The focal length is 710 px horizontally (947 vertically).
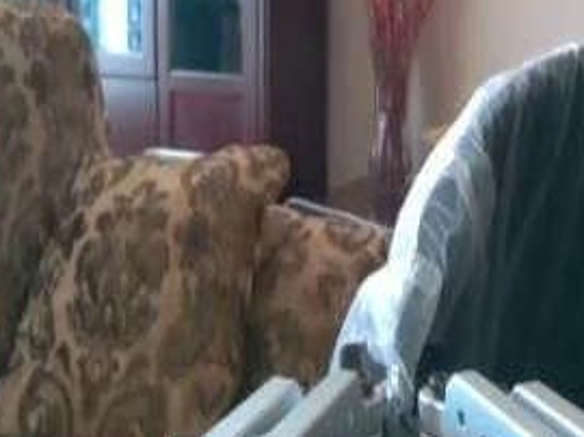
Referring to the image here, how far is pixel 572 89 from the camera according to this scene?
234 millimetres

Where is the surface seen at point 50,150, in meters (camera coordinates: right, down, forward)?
(-0.434, -0.097, 1.320)

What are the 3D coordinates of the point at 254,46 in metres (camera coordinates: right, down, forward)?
(-0.124, -0.439, 2.367)

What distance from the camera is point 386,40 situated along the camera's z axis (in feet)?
7.613

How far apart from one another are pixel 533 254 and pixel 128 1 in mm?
2630

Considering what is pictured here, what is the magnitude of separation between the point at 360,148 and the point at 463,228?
2.491 m

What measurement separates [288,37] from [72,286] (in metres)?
1.449

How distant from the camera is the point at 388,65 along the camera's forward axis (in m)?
2.327

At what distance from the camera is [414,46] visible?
7.673ft

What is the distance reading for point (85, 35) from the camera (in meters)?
1.400

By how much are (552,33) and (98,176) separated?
145.2cm

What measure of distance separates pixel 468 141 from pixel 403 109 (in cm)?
217.7

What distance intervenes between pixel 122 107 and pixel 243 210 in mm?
1721

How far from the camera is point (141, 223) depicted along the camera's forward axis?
44.94 inches

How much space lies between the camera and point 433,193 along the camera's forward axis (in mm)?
209

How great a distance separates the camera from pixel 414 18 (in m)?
2.333

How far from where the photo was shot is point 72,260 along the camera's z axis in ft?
3.871

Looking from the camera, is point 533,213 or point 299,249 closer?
point 533,213

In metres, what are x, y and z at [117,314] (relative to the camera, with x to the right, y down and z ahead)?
(-0.258, 0.105, 1.101)

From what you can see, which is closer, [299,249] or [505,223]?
[505,223]
